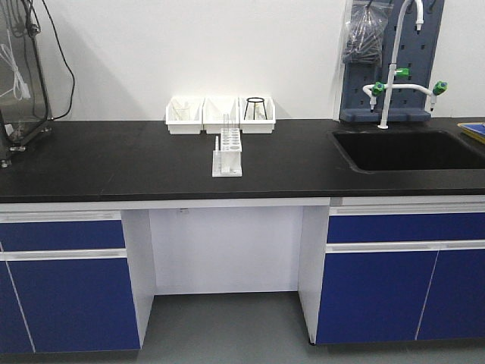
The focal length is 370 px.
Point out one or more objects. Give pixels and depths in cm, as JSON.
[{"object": "clear glass test tube", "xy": [228, 117], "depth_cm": 178.4}, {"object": "clear acrylic enclosure box", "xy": [24, 114], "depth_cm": 174.2}, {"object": "blue-grey pegboard drying rack", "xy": [365, 86], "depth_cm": 170.0}, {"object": "glass flask under tripod", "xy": [260, 115], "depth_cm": 170.2}, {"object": "black metal tripod stand", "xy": [254, 100], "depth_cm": 174.4}, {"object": "white lab faucet green knobs", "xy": [372, 90], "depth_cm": 144.5}]
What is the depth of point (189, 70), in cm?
170.6
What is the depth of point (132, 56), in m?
1.687
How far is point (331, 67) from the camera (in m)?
1.724
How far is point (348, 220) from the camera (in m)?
1.217
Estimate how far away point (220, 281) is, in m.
1.746
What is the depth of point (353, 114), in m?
1.717
